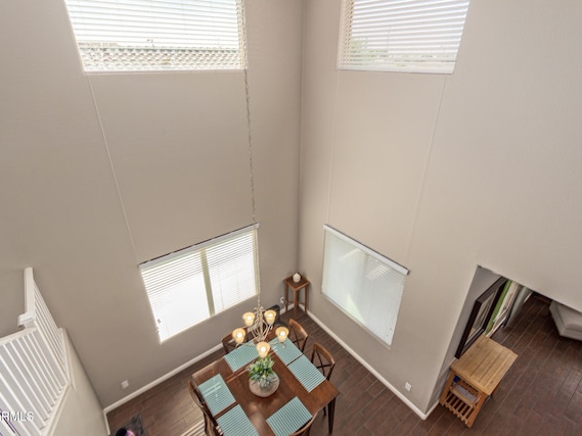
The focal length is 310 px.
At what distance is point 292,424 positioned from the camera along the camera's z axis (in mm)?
3481

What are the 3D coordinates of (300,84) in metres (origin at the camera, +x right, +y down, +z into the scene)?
(0.13, -1.99, 4.56)

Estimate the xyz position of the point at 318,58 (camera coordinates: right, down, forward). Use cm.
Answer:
(38, -218, 421)

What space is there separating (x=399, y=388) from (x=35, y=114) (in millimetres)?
5694

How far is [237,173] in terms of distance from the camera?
4372 mm

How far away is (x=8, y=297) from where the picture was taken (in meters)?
3.06

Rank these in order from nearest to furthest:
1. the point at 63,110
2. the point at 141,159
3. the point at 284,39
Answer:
the point at 63,110 < the point at 141,159 < the point at 284,39

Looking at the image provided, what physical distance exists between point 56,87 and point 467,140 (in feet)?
12.8

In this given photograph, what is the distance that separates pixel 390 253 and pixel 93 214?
363 centimetres

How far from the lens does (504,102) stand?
2.67m

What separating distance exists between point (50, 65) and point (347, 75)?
3.14 meters

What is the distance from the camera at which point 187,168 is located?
3897mm

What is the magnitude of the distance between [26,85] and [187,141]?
60.4 inches

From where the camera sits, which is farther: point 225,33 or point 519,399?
point 519,399

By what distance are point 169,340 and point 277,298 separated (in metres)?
2.09

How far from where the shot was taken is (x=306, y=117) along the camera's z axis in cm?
469

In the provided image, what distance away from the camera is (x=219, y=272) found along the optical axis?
4.91 m

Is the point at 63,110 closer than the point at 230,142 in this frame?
Yes

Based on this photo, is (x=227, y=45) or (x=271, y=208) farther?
(x=271, y=208)

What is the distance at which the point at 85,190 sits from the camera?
3.27 meters

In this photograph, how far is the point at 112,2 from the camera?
116 inches

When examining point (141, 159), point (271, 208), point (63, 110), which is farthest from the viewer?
point (271, 208)

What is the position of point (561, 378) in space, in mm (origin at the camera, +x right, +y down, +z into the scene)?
(4503, 2678, 5172)
